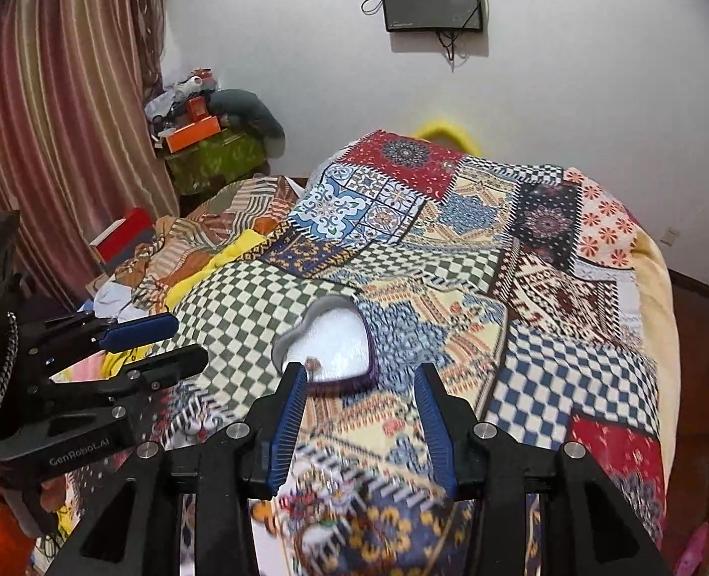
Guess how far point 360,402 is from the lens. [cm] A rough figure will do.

Close to 26 centimetres.

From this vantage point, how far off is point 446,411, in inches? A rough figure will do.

Looks like 3 inches.

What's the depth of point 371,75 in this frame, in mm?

About 1185 millimetres.

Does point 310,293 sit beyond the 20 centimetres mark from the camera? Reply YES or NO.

YES

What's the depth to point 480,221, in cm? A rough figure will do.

Maybe 56 centimetres.

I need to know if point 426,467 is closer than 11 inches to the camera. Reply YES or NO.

YES

